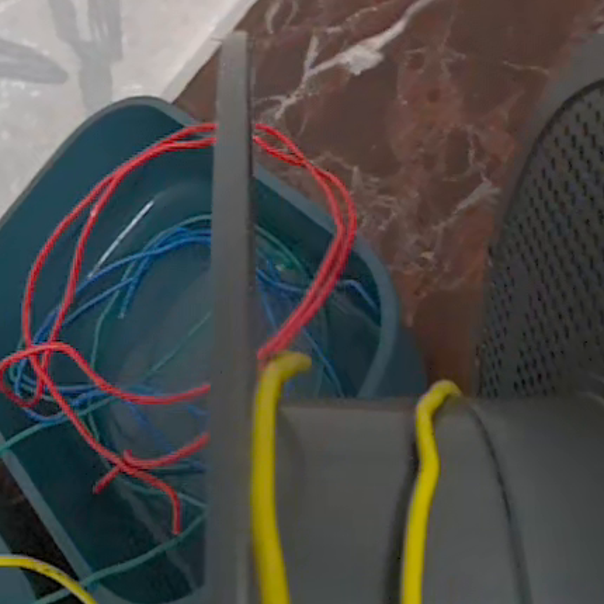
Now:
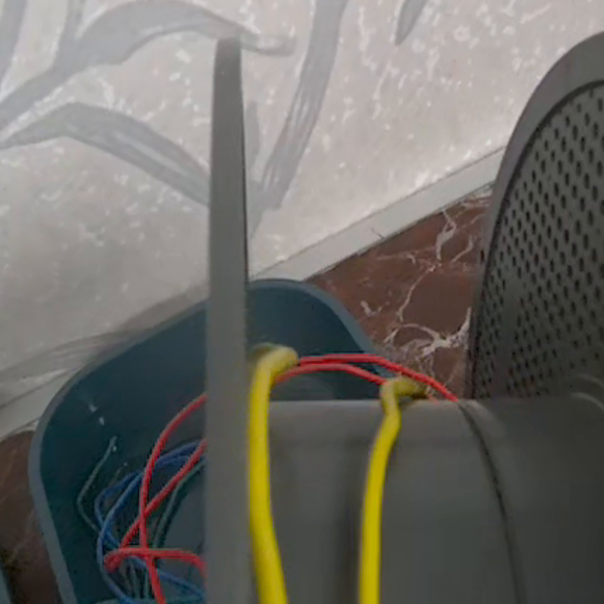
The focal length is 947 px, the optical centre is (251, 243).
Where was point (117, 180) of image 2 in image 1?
out of view
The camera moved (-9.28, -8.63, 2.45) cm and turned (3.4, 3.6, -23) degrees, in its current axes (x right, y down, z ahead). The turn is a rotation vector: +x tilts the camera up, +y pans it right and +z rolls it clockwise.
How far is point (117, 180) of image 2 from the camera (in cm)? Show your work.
In image 1: out of view, so can't triangulate
Depth by eye: about 52.0 cm
